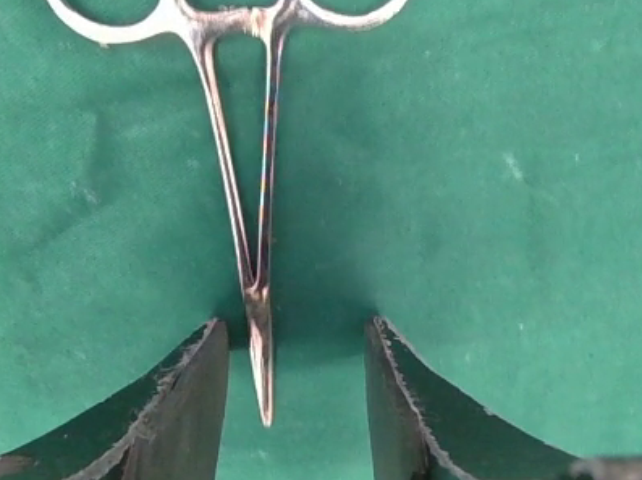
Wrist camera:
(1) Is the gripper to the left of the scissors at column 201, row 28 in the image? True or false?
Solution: False.
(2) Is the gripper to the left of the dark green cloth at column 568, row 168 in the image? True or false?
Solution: True.
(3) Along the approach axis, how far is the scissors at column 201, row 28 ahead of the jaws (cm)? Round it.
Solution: 2
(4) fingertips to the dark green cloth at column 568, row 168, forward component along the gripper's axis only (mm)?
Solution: 17
